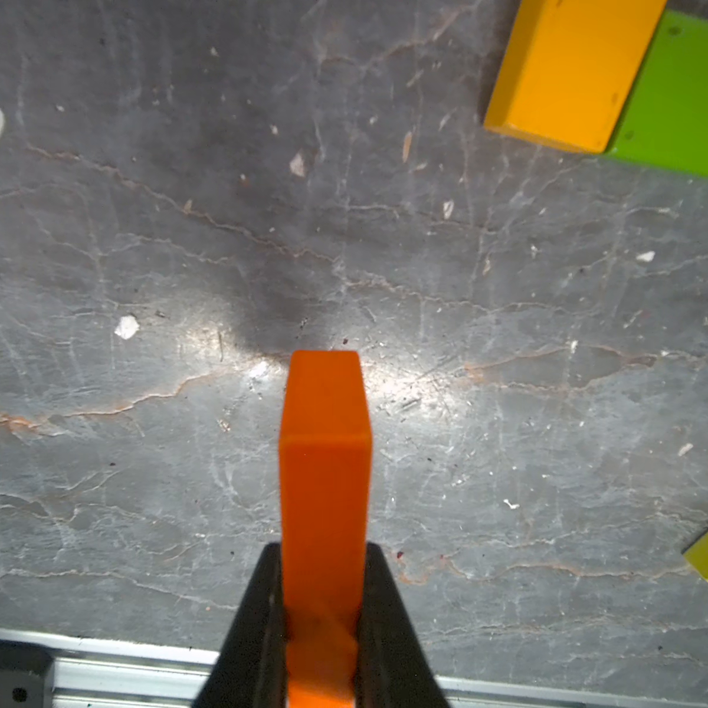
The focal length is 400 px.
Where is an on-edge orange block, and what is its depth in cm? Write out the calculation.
Location: (580, 42)
Endpoints: (508, 43), (632, 82)
Size in the image = sqrt((632 - 508)**2 + (82 - 43)**2) = 130 px
Actual size ~ 3.1 cm
Distance from the camera = focal length * actual size / size in the image = 400 * 3.1 / 130 = 9.5 cm
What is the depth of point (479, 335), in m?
0.137
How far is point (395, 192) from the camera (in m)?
0.117
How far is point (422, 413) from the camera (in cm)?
14.8
